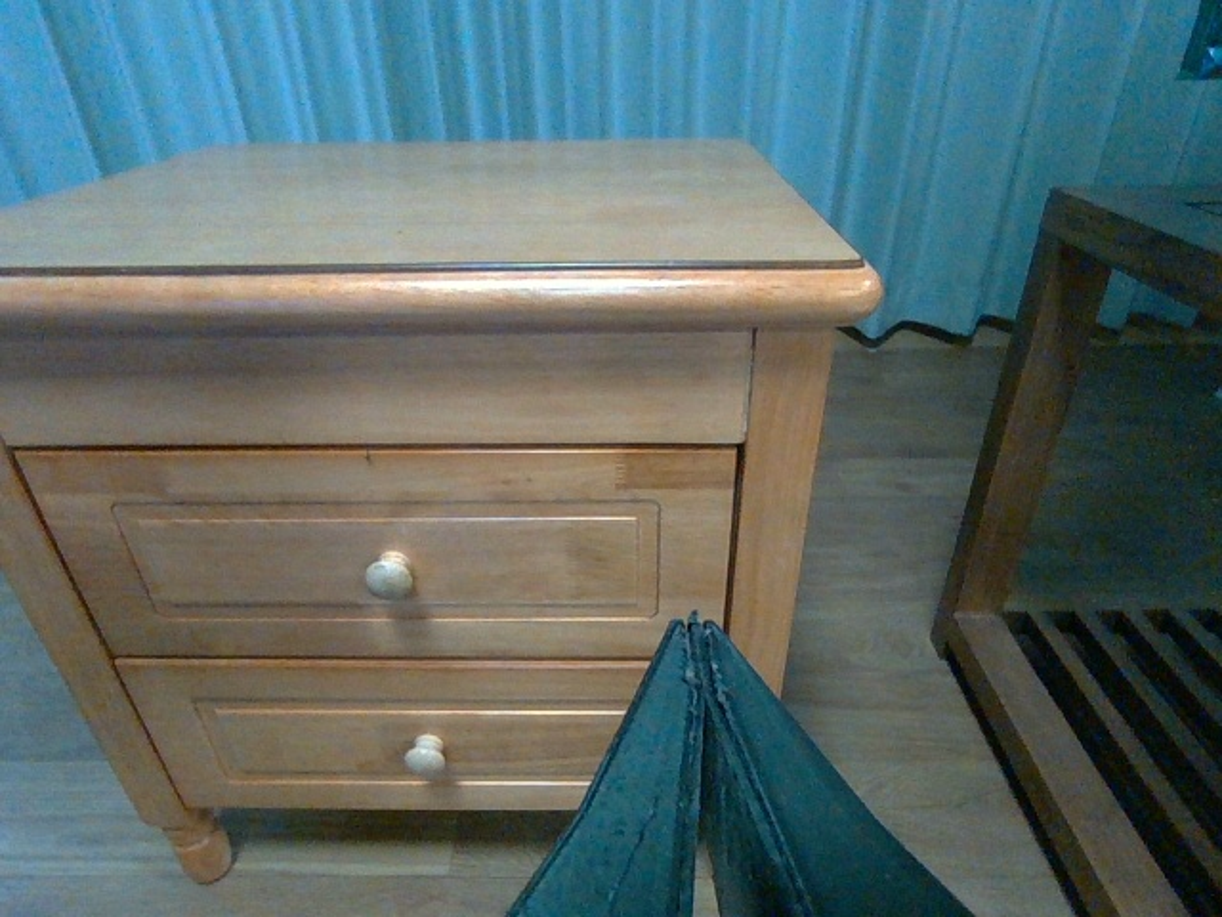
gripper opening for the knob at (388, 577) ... 2.5 centimeters
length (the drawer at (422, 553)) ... 37.8 centimeters
